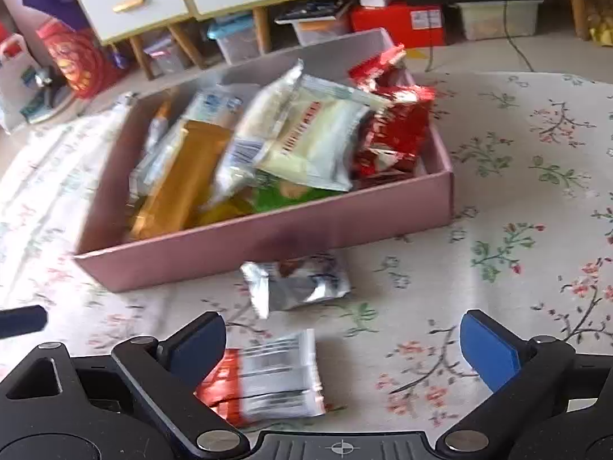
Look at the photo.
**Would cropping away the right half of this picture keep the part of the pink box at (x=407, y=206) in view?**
No

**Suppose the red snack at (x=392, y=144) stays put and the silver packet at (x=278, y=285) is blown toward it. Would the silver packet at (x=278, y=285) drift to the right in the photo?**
Yes

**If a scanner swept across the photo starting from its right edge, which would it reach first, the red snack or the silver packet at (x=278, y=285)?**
The red snack

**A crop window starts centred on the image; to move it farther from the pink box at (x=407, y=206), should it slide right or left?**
Left

